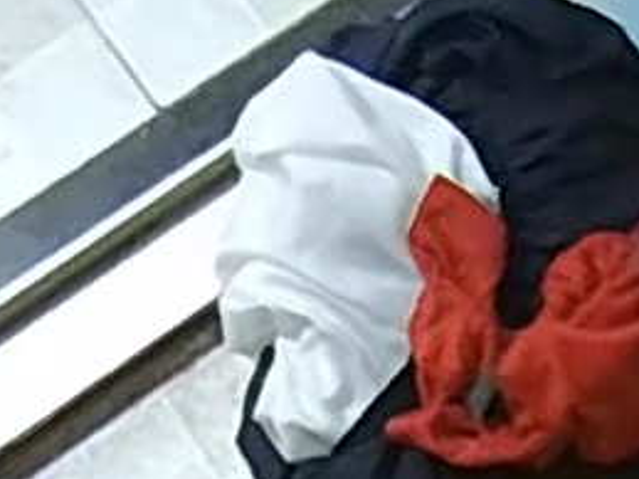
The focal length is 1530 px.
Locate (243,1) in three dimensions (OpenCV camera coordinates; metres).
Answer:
(-0.045, -0.140, 0.906)

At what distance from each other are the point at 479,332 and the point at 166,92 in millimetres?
324

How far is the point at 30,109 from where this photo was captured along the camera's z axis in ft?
2.976

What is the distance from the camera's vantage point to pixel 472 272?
0.669 m

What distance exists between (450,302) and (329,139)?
93 millimetres

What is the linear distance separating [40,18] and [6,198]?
0.118 meters

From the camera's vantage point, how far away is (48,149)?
893mm

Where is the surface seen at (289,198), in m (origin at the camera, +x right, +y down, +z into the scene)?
(-0.013, -0.018, 0.690)

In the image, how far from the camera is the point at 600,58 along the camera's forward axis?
69.8 centimetres

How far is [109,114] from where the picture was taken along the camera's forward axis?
35.19 inches

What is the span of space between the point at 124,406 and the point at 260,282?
197 mm

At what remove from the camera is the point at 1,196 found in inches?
34.92

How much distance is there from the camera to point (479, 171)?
0.686 m

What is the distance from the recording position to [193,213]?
84.9 cm

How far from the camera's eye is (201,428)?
2.767 ft

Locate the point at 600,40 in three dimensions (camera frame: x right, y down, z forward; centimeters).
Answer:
(13.0, -9.2, 69.7)
